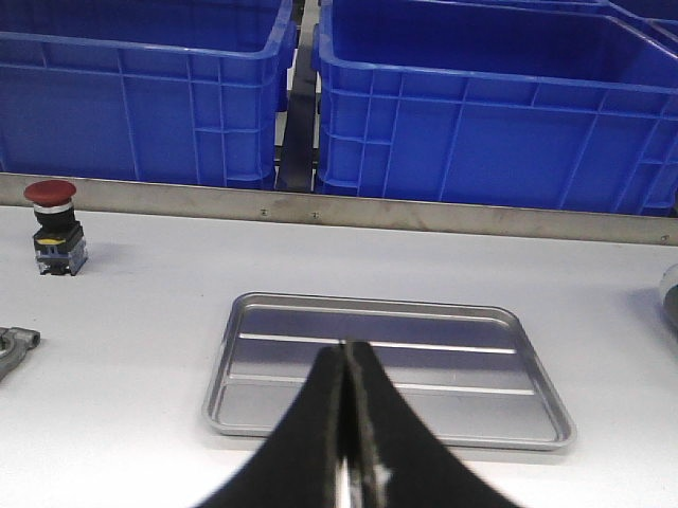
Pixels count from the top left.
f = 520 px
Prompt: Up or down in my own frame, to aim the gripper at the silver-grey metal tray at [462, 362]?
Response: down

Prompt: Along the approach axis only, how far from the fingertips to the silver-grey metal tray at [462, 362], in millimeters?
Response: 241 millimeters

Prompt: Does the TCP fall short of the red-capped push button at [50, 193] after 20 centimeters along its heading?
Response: yep

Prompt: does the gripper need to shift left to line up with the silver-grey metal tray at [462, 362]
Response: nope

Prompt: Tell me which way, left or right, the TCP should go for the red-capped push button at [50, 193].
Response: left

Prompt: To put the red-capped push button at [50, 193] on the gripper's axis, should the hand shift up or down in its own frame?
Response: down

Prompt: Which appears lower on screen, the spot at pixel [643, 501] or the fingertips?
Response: the spot at pixel [643, 501]

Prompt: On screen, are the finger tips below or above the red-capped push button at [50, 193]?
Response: below

